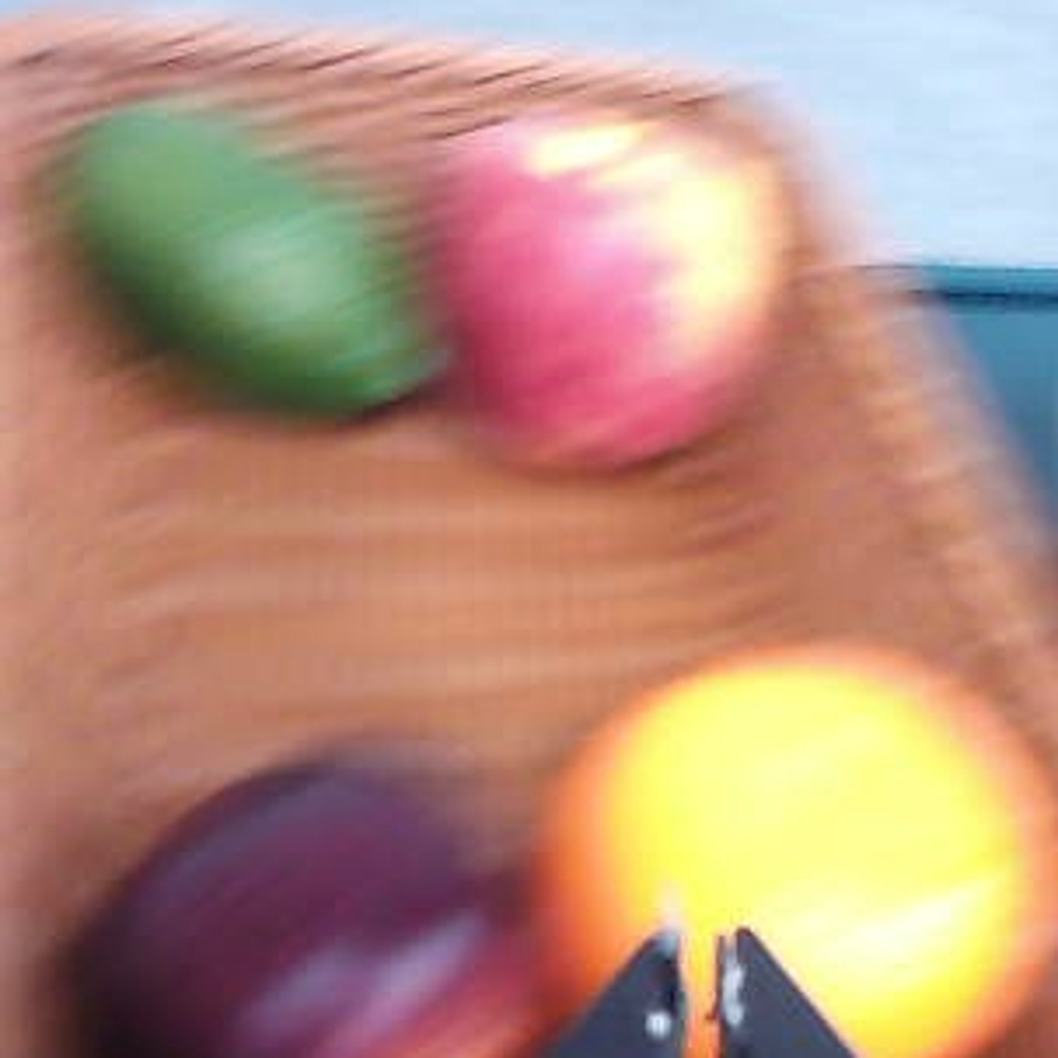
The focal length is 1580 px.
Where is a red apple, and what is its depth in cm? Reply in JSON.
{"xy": [605, 253], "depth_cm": 31.9}
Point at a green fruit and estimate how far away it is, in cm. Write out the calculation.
Position in the image: (239, 260)
Edges: (74, 147), (418, 387)
Size in the image = √((418 − 74)² + (387 − 147)²) = 419 px
Actual size ≈ 8.3 cm
Depth = focal length × actual size / size in the image = 1580 × 8.3 / 419 = 31.3 cm
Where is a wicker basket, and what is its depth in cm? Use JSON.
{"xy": [162, 591], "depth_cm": 31.5}
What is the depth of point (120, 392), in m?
0.345
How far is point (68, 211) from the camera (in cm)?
32.6
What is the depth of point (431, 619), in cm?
32.8
